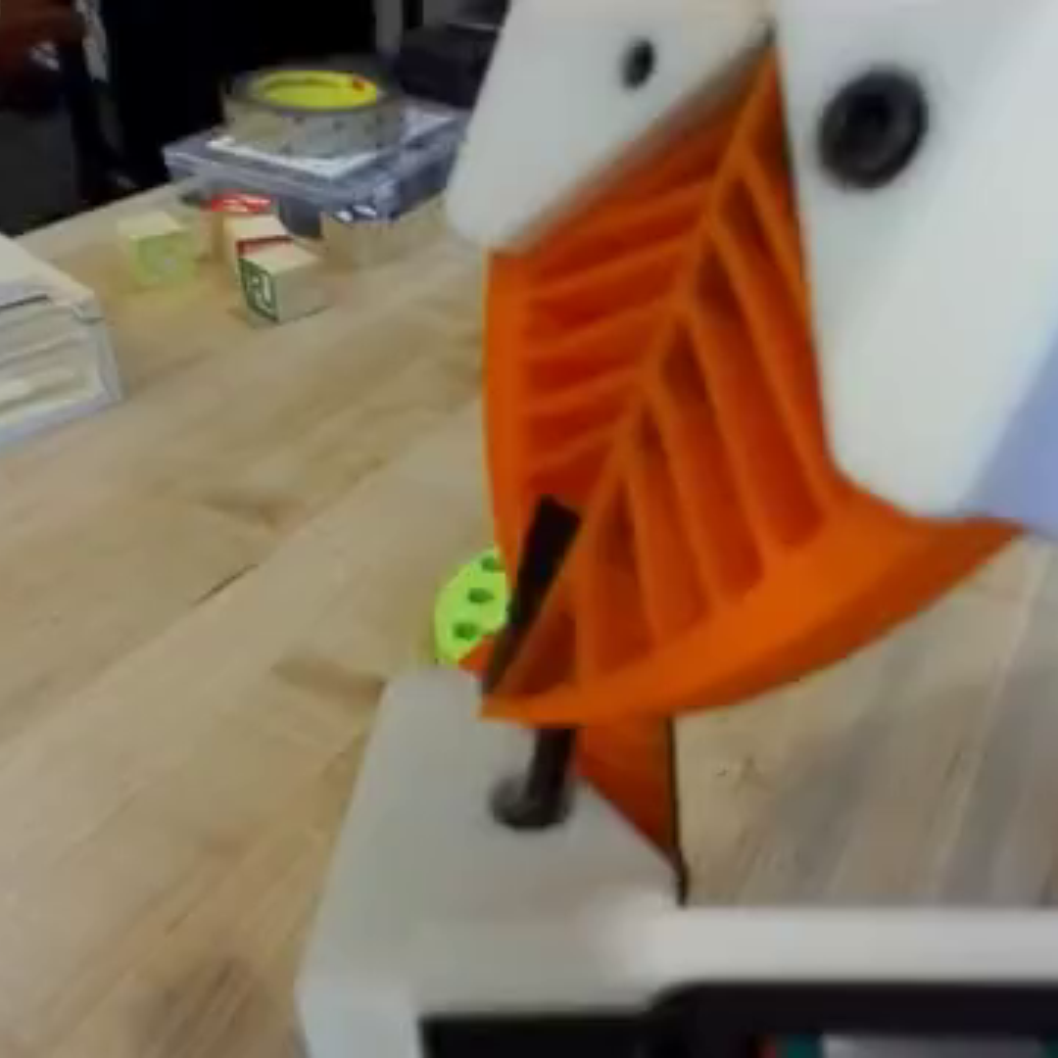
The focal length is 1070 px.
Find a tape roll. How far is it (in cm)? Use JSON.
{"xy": [307, 113], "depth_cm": 66.3}
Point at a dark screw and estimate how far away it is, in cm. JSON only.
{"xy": [874, 121], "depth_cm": 10.5}
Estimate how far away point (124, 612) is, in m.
0.391
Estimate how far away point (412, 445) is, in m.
0.495
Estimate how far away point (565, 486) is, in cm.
15.3
